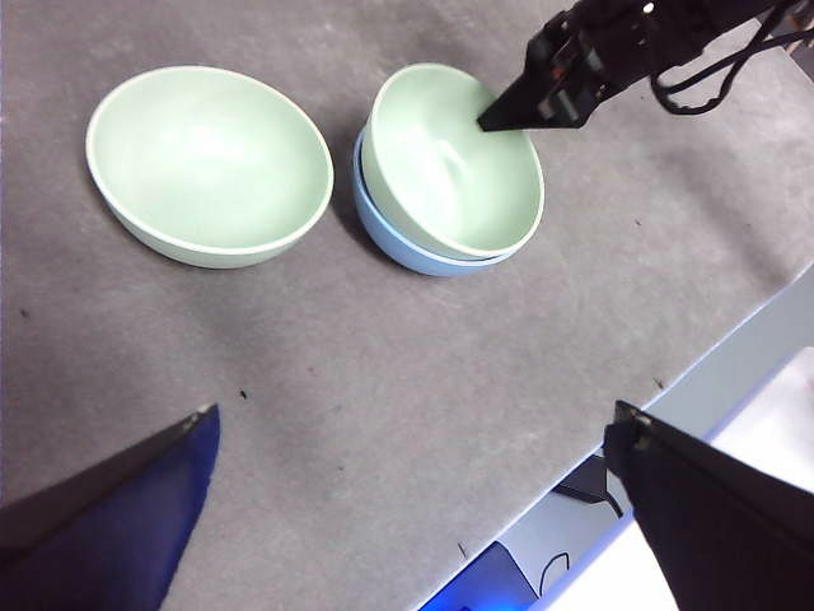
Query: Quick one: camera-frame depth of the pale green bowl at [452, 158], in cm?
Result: 45 cm
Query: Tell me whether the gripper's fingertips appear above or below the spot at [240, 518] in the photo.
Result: above
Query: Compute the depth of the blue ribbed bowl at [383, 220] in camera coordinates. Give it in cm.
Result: 37 cm
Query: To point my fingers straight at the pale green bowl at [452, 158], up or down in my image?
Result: up
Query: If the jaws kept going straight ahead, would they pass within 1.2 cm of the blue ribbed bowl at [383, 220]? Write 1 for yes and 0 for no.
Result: 0
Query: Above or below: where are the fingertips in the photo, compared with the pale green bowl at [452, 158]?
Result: below
